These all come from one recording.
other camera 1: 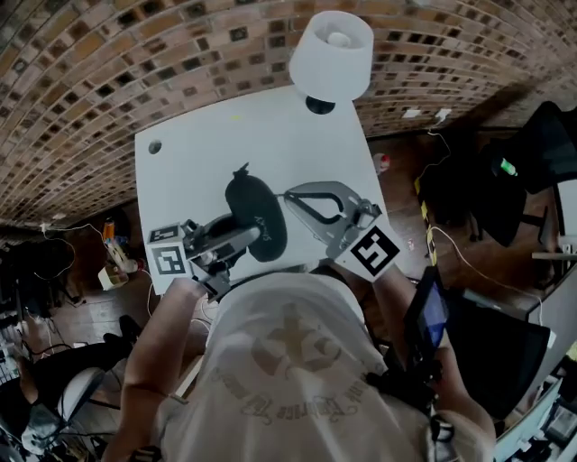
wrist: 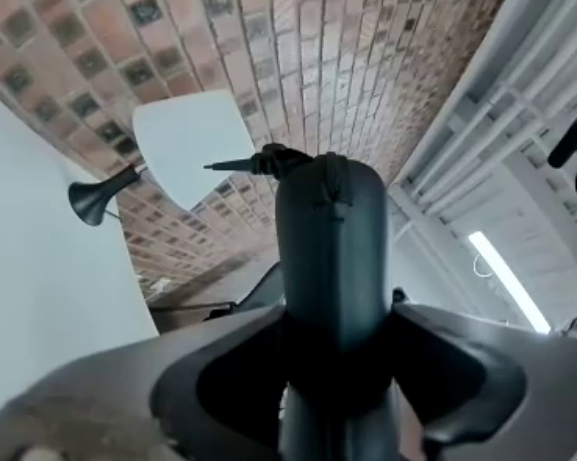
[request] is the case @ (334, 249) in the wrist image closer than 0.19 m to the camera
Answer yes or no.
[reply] Yes.
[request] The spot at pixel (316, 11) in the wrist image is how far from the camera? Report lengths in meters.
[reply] Roughly 0.371 m.
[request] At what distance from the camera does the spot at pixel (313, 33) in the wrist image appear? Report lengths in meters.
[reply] Around 0.423 m.
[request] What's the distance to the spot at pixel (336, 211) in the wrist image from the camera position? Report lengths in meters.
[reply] About 0.088 m from the camera.
